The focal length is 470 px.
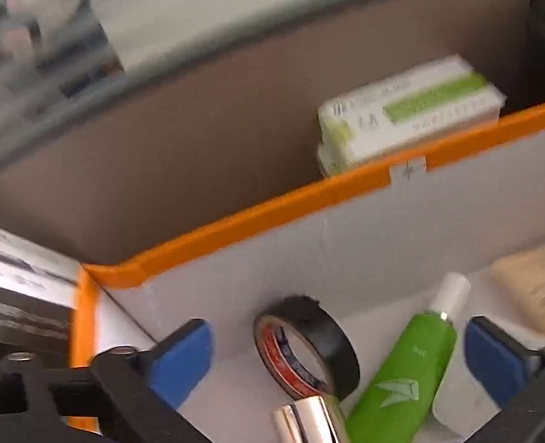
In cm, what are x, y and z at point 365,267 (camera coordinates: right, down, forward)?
(4.4, 2.2, 21.7)

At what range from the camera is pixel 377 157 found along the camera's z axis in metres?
0.236

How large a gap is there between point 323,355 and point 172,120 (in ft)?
0.497

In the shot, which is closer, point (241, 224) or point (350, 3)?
point (241, 224)

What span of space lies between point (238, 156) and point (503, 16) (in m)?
0.189

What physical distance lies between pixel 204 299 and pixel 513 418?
6.46 inches

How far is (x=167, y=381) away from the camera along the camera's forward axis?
0.385 ft

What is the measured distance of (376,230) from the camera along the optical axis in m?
0.199

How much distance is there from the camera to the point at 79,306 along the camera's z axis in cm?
18.0

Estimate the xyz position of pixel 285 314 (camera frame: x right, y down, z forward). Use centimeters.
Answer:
(0.5, 4.2, 20.9)

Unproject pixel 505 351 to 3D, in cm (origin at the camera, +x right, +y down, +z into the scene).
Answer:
(5.9, 3.4, 10.7)

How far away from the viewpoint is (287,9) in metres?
0.232

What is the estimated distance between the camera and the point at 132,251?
1.033 feet

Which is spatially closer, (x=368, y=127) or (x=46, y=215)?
(x=368, y=127)

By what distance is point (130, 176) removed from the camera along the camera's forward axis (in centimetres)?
27.6

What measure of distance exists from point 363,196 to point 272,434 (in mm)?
134

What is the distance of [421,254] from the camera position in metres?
0.217

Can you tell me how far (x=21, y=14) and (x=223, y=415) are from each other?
0.238 meters

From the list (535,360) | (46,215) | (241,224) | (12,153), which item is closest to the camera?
(535,360)

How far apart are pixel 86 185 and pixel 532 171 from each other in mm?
247

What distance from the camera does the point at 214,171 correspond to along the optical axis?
0.946 ft

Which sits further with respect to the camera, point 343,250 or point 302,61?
point 302,61

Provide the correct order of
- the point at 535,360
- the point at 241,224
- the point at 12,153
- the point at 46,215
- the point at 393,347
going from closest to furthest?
the point at 535,360
the point at 241,224
the point at 393,347
the point at 12,153
the point at 46,215
